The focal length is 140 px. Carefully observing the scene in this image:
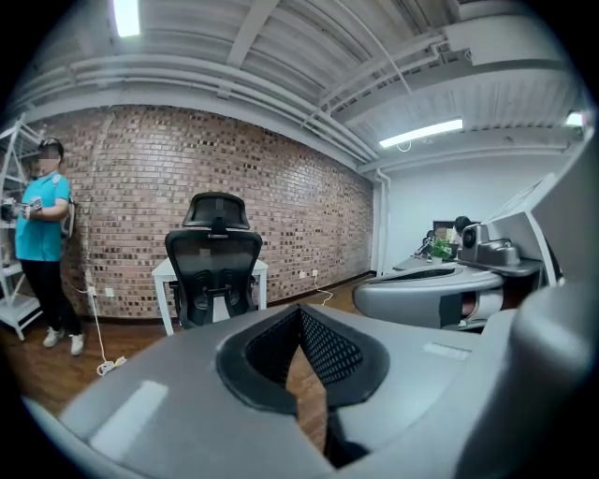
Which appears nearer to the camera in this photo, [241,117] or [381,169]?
[241,117]

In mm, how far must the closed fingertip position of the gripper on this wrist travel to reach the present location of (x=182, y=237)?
712

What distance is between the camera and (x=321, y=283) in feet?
7.479

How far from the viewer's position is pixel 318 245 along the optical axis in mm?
2183

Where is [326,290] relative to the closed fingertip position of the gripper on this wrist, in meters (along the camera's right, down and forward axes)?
(0.445, 0.842, 2.215)

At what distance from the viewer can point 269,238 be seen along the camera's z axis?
5.538 ft

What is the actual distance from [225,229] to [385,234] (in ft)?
10.034

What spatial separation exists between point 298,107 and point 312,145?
2.006 ft

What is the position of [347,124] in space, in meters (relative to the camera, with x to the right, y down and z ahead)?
(0.739, -1.764, 1.772)

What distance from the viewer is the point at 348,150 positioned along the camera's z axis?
2189 mm

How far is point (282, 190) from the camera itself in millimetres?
1753

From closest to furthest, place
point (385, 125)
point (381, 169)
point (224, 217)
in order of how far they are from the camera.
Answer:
point (224, 217), point (385, 125), point (381, 169)

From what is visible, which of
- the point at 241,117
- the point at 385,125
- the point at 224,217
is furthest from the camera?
the point at 385,125

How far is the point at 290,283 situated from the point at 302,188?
136.4 cm

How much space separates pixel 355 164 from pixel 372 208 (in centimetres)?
114.8

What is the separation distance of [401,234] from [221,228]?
3.211 metres

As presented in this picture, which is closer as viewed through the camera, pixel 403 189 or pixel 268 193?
pixel 268 193

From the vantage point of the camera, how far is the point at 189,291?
648mm

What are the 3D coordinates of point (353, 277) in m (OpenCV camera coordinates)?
(1.140, 0.829, 2.848)

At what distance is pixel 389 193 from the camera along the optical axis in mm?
2739

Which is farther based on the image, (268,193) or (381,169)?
(381,169)

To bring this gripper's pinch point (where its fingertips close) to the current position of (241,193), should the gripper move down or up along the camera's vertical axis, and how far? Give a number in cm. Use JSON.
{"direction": "up", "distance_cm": 55.8}

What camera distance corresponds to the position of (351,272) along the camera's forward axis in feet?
9.163

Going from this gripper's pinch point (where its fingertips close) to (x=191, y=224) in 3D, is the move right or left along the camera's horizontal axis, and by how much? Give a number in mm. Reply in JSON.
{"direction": "left", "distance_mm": 519}

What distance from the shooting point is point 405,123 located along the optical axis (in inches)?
64.86

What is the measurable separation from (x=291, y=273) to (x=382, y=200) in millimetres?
2498

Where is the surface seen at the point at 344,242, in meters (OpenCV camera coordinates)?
(0.849, 0.078, 2.588)
